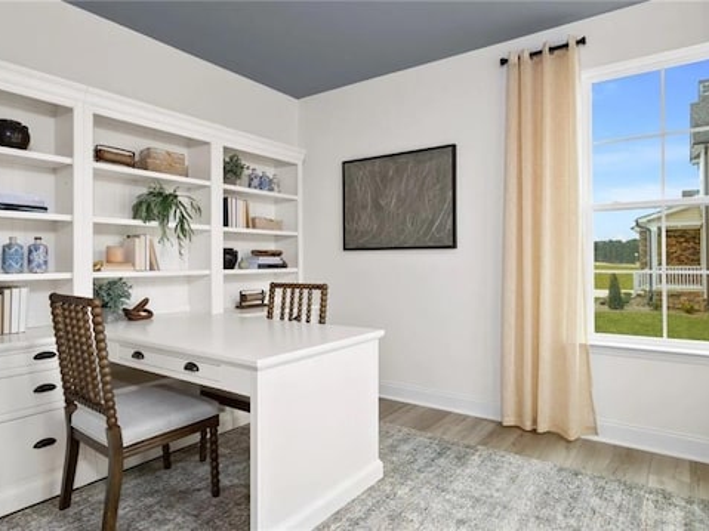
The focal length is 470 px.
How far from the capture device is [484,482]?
7.92ft

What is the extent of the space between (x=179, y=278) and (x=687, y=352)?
10.8ft

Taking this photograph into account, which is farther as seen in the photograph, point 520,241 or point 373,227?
point 373,227

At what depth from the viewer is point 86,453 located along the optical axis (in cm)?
237

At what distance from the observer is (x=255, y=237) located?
4143 millimetres

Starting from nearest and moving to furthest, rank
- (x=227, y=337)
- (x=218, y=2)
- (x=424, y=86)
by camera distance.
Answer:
1. (x=227, y=337)
2. (x=218, y=2)
3. (x=424, y=86)

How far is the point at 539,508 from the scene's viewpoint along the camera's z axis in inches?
85.9

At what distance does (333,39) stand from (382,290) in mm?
1955

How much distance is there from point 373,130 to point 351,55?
2.18 feet

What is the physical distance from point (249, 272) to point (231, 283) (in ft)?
0.77

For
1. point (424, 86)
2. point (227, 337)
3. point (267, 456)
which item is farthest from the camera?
point (424, 86)

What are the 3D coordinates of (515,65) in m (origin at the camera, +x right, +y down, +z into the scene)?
(1.09, -1.36, 3.24)

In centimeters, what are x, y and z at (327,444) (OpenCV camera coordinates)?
(-12, 78, 207)

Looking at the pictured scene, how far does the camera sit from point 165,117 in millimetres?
3005

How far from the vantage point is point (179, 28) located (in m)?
3.13

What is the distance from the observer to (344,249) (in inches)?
166

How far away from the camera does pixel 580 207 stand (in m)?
3.13

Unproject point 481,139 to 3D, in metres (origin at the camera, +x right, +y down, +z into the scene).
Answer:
(0.93, -0.92, 3.48)

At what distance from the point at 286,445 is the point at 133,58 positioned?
2766 mm

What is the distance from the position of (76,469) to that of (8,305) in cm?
89

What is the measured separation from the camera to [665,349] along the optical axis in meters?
2.84

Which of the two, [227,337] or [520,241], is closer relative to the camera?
[227,337]

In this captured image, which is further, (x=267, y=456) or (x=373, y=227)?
(x=373, y=227)
